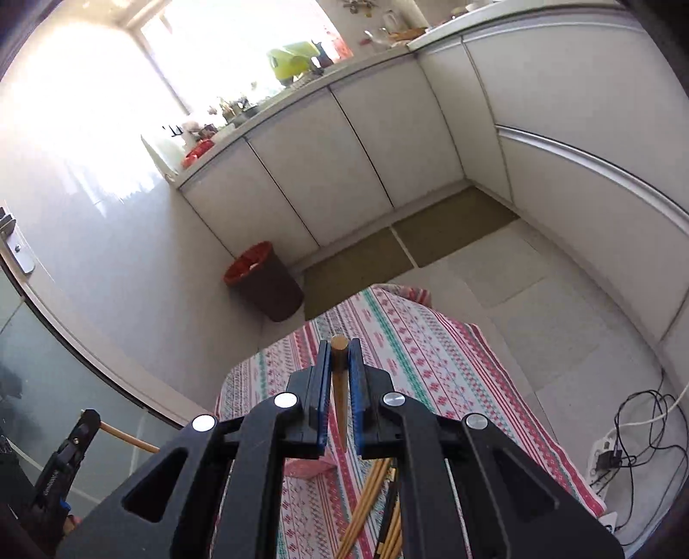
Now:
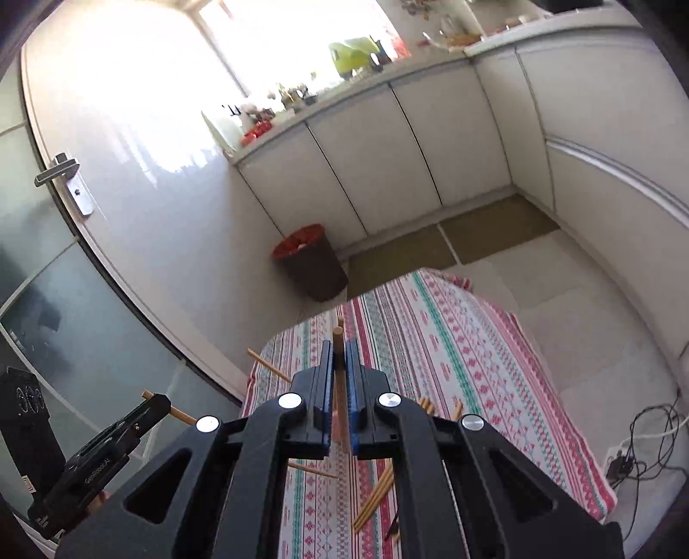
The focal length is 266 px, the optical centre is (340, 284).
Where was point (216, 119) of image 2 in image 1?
[156, 142]
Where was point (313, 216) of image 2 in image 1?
[262, 233]
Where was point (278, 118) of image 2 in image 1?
[219, 134]
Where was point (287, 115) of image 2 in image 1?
[227, 131]
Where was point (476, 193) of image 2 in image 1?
[428, 190]
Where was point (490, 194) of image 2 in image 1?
[442, 190]
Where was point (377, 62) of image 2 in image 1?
[318, 66]
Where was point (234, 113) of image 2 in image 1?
[175, 133]
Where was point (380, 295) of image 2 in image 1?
[331, 318]
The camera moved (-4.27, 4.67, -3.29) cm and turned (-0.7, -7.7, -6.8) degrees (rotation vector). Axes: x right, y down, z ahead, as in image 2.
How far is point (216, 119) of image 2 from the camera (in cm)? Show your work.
Match in image 1: (156, 142)
Lens distortion: too large to triangulate
Depth ≈ 104.4 cm
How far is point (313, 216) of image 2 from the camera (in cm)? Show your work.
Match in image 1: (262, 233)
Lens distortion: small
Corrected for the turn = (262, 233) rotated by (0.7, 7.7, 6.8) degrees = (306, 225)
Disparity in y = 225 - 216 = 9 px, too small to triangulate
Depth ≈ 128.5 cm
